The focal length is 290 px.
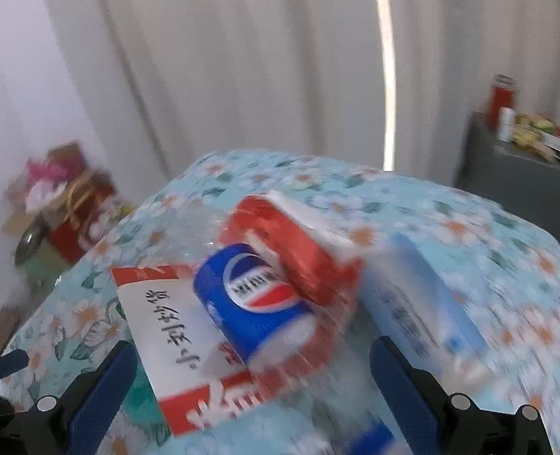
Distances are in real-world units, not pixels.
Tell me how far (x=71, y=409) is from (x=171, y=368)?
0.156 m

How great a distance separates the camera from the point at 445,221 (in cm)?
30.1

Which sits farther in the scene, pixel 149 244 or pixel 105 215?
pixel 105 215

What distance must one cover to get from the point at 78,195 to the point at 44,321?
0.900m

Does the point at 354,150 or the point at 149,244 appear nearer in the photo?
the point at 149,244

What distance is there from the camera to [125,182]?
1.164m

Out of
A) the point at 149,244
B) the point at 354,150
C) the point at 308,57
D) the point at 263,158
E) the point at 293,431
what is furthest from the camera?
the point at 354,150

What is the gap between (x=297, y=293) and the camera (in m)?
0.187

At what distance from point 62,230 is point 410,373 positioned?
1.299 metres

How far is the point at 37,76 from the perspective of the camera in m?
0.745

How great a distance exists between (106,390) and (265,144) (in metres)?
1.157

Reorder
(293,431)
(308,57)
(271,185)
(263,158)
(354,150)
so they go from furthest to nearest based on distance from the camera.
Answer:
(354,150) → (308,57) → (263,158) → (271,185) → (293,431)

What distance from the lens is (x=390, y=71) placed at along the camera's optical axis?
0.779 m

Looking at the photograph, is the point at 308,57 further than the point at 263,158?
Yes

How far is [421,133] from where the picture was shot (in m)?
0.884

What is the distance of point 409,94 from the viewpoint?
80.8 centimetres

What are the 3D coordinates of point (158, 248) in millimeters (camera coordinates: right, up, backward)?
(-148, -24, -331)

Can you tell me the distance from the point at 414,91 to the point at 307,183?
692mm

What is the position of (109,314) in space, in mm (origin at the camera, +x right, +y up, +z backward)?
(-182, -90, -261)

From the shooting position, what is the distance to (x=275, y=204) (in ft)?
0.714

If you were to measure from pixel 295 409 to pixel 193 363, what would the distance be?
8.6cm

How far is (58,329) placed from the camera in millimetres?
251

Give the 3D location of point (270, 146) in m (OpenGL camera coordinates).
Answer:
(-0.036, 0.332, -1.153)
